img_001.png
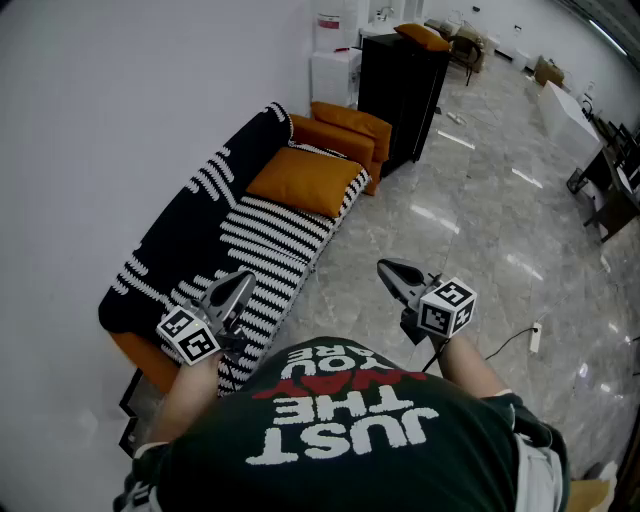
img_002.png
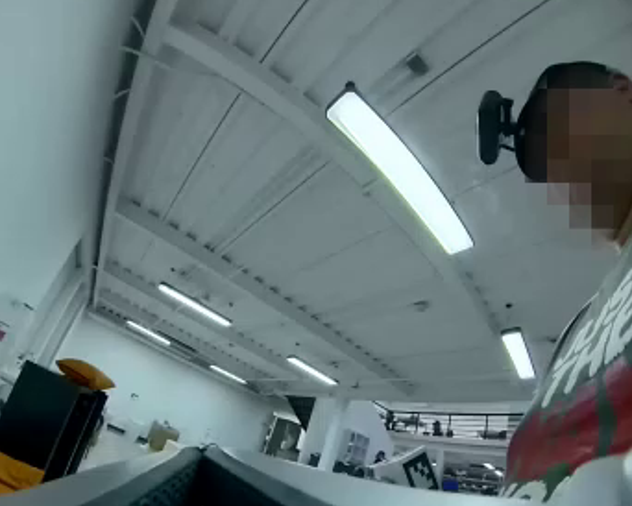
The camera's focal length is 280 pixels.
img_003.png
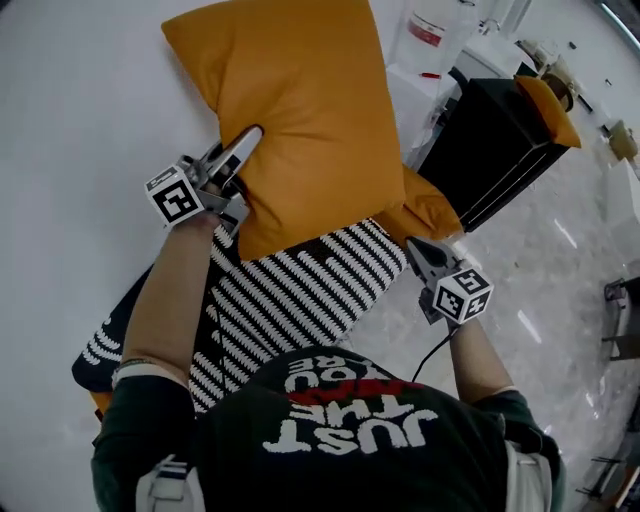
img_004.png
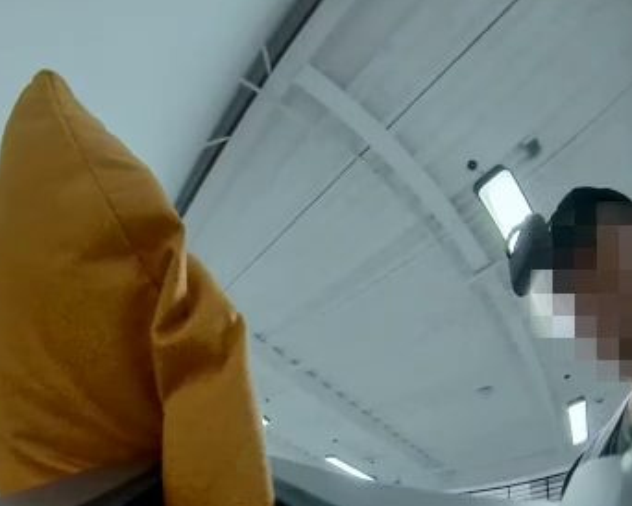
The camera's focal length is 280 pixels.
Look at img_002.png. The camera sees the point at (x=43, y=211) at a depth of 1.1 metres.
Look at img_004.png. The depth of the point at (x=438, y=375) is 2.5 metres.
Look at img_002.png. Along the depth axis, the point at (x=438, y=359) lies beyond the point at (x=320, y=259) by 1.0 metres.
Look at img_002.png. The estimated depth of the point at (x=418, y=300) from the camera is 2.9 metres.
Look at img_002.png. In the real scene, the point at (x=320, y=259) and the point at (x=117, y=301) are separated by 3.1 metres, point to point.
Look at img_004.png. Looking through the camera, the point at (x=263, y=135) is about 1.5 metres away.
